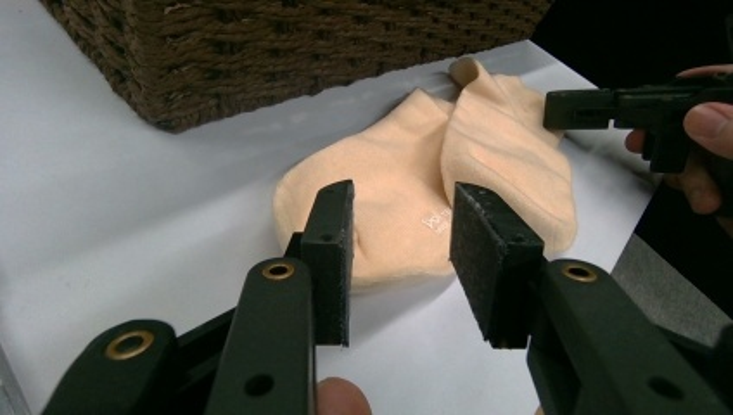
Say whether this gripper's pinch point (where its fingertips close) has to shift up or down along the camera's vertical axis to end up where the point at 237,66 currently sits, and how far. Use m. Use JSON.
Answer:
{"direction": "up", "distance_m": 0.061}

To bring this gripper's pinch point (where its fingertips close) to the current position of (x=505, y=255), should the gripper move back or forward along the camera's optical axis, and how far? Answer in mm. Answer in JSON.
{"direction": "back", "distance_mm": 37}

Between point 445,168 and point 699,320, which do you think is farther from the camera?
point 699,320

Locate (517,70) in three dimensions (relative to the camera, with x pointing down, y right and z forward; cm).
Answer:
(-12.1, 13.3, 32.9)

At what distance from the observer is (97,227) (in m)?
0.123

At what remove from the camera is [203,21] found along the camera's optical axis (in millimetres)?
133

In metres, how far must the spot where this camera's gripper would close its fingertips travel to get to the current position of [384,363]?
0.053

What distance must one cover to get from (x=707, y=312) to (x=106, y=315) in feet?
4.684

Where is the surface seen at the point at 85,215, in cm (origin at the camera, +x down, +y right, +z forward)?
(0.3, -9.3, 12.4)

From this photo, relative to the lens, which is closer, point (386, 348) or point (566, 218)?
point (386, 348)

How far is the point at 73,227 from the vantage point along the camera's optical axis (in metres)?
0.120

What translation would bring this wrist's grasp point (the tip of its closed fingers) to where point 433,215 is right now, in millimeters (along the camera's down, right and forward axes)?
(2, 21, 63)

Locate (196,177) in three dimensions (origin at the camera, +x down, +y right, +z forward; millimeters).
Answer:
(-12, -67, 148)

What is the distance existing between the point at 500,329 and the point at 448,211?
0.340ft

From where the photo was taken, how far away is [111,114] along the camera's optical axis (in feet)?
0.501

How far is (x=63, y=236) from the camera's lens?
0.385 feet

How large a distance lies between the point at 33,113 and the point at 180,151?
0.053 meters

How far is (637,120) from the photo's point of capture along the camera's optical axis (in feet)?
0.762

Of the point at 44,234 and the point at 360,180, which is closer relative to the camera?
the point at 44,234

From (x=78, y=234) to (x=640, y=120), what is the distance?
292 millimetres

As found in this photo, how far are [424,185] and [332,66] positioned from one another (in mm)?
81

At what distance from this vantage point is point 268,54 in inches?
6.51

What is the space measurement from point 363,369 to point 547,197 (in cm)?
13.3

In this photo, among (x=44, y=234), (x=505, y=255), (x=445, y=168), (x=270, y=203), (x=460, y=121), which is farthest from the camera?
(x=460, y=121)

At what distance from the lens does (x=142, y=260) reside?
0.121 meters

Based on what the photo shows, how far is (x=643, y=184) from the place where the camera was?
10.79 inches

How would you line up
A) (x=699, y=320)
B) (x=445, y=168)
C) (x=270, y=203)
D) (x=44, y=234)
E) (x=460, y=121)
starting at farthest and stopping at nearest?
1. (x=699, y=320)
2. (x=460, y=121)
3. (x=445, y=168)
4. (x=270, y=203)
5. (x=44, y=234)
